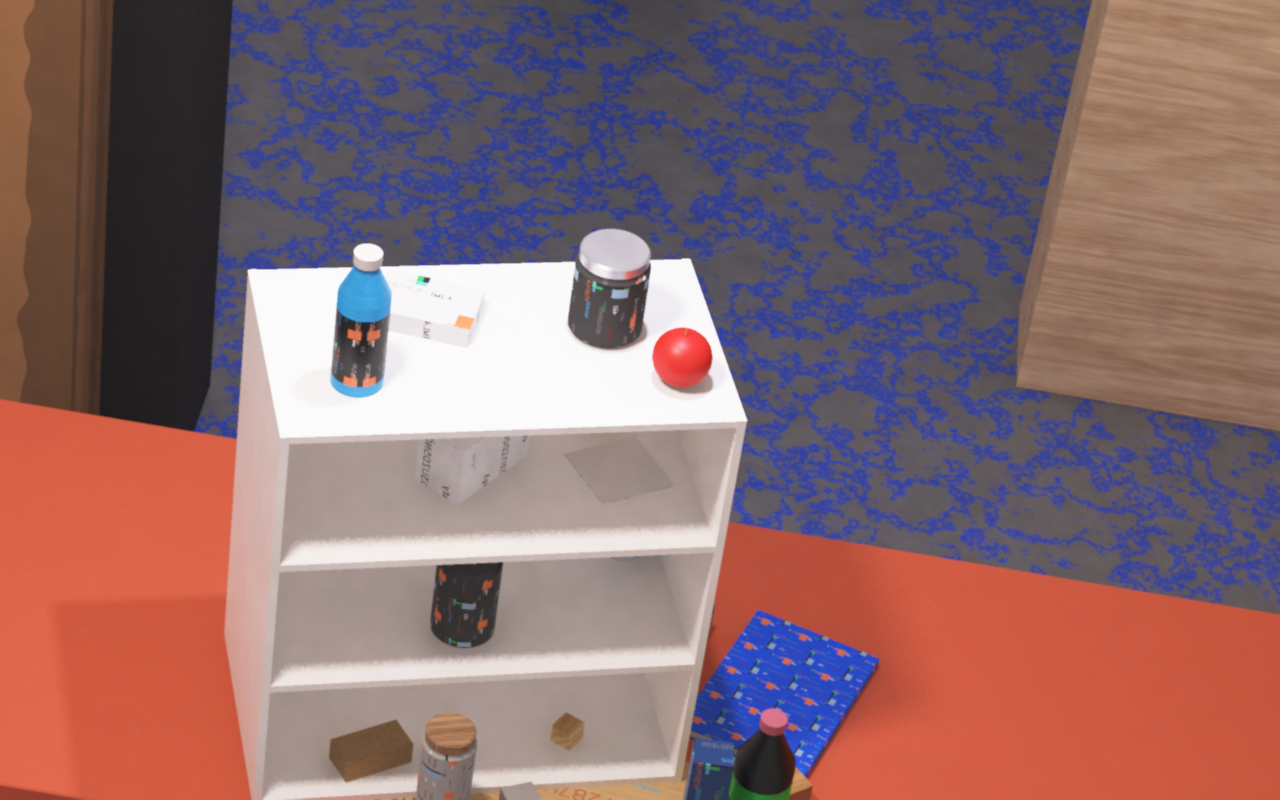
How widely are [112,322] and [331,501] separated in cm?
141.2

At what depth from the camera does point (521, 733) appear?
4147 mm

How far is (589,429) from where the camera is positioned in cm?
375.4

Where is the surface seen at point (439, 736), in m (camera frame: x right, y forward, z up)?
(-0.225, 3.938, -0.377)

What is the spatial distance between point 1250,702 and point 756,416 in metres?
1.53

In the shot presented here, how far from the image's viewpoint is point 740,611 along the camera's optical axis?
4381 millimetres

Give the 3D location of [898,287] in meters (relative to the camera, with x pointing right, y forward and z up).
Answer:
(0.446, 6.066, 0.194)

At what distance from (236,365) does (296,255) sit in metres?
0.32

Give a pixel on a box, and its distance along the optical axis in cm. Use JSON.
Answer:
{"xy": [371, 750], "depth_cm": 405.0}

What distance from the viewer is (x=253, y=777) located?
13.114 ft

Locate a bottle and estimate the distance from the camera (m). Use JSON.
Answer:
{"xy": [764, 762], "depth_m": 3.931}

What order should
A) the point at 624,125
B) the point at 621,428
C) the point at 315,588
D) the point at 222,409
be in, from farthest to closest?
the point at 624,125, the point at 222,409, the point at 315,588, the point at 621,428

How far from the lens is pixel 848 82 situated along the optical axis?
21.498 feet

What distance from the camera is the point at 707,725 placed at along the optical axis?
13.761ft

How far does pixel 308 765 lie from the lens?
4.06 metres

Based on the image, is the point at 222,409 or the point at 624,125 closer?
the point at 222,409

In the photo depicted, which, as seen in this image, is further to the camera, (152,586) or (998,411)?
(998,411)

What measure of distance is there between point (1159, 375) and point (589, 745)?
1973mm

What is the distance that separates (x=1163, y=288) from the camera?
18.779ft
